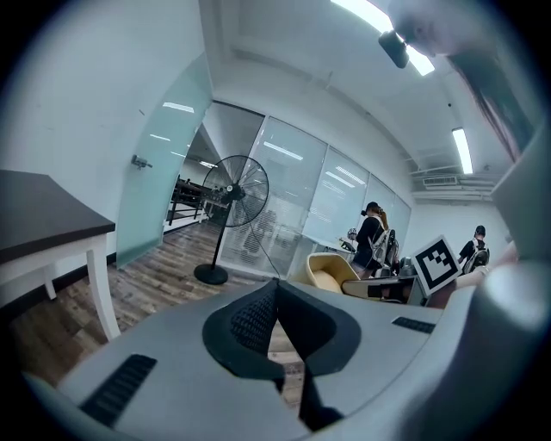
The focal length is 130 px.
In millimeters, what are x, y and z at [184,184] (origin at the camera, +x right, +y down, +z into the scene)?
(-2147, -836, 2620)

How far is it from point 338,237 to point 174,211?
12.184ft

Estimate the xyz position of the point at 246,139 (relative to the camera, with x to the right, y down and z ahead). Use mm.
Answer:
(-542, -1467, 2094)

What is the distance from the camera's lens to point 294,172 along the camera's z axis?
2.15 metres

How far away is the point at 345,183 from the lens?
241.9cm

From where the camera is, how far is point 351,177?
2.45 metres

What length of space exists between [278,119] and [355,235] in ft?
7.79

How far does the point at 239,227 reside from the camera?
6.660 ft

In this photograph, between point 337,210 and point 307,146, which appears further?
point 337,210

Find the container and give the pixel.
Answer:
[332,271]

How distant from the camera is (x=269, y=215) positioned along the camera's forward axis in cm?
212.0

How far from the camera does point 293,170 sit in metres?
2.14

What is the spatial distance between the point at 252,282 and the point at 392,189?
404.3cm

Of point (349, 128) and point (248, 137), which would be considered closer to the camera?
point (248, 137)

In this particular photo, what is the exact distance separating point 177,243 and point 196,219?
240.7 cm

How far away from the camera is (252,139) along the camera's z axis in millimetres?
2080

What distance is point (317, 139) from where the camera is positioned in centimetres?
219.3

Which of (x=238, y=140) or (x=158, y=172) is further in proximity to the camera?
(x=238, y=140)
